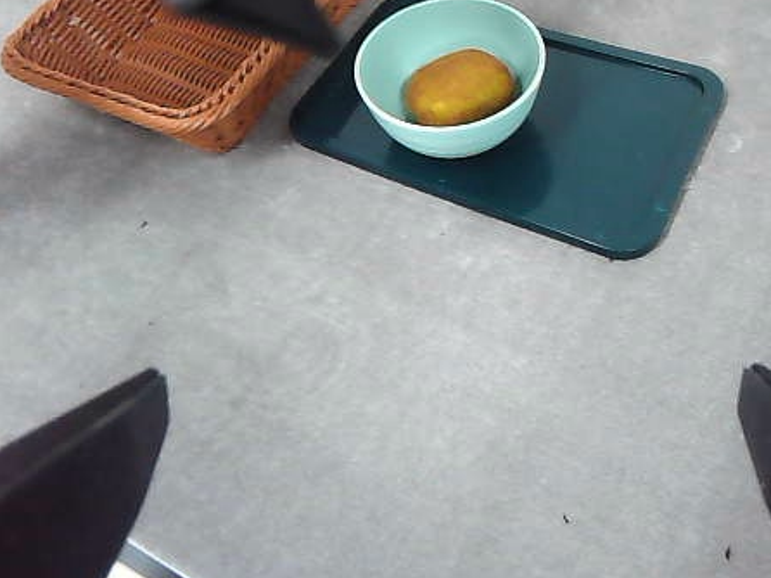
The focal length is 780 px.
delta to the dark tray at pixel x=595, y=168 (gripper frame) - 90 mm to the right; 85 mm down; 363 mm forward
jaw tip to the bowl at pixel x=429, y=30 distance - 429 mm
